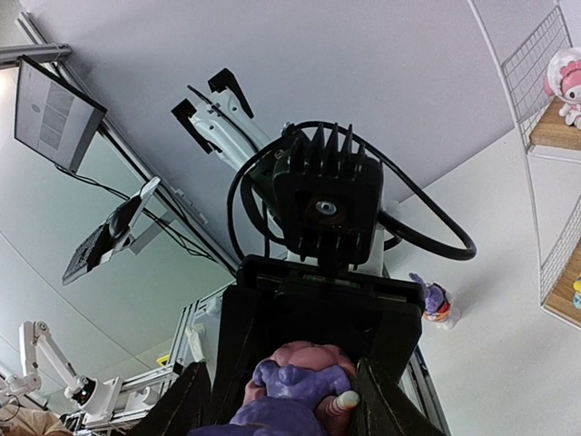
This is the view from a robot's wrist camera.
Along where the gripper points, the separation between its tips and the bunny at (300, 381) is 1.0 centimeters.
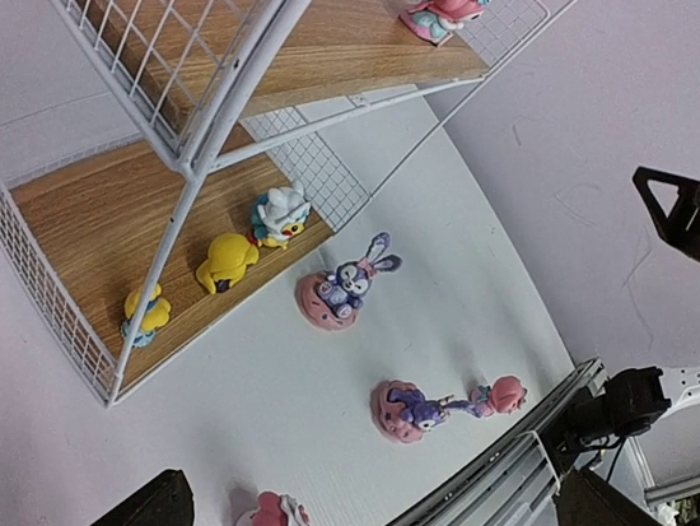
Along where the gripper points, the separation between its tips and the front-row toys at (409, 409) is 23.4 centimeters.
